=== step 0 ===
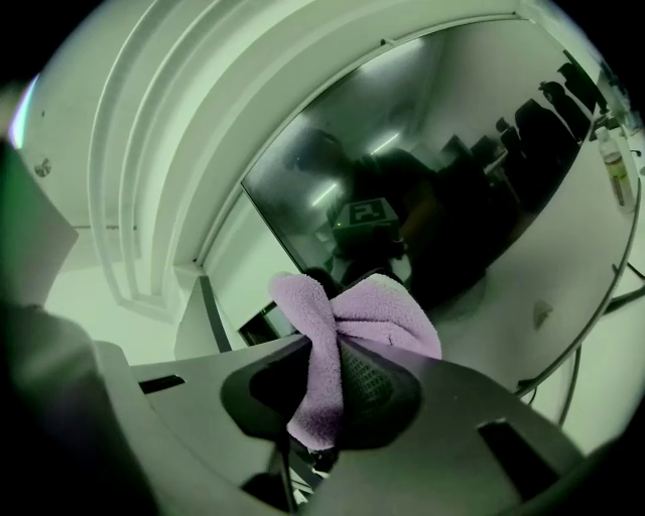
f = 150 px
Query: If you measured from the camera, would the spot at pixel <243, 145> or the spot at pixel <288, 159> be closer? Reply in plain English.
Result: The spot at pixel <288, 159> sits closer.
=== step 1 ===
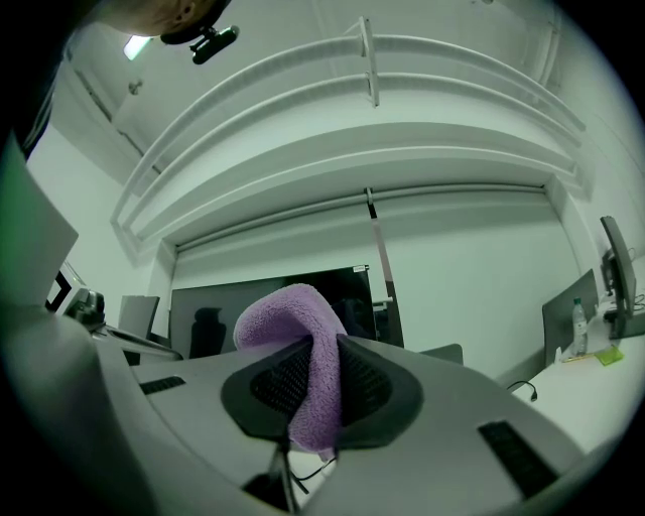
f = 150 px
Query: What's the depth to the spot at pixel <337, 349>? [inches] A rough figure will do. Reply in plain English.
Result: Close to 4 inches.
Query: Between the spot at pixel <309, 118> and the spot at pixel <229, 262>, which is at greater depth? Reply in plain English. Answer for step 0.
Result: The spot at pixel <229, 262>, I'd say.
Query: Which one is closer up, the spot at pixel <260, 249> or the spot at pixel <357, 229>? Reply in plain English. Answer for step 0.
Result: The spot at pixel <357, 229> is nearer.
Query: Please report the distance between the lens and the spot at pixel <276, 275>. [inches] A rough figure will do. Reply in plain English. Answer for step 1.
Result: The camera is 33 inches from the spot at pixel <276, 275>.
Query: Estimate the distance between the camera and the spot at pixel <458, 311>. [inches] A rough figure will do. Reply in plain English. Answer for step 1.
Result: Close to 21 inches.
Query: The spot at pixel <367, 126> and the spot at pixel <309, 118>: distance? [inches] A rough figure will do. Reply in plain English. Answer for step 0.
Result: 2 inches or so.
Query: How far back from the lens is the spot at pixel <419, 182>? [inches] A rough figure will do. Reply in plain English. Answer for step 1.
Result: Roughly 31 inches from the viewpoint.
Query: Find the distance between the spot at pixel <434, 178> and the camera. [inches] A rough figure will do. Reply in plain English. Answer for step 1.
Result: Estimated at 29 inches.
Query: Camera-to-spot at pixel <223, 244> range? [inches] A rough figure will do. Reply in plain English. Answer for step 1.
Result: About 41 inches from the camera.
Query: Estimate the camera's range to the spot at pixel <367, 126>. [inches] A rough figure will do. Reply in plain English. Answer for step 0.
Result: Roughly 4 inches from the viewpoint.
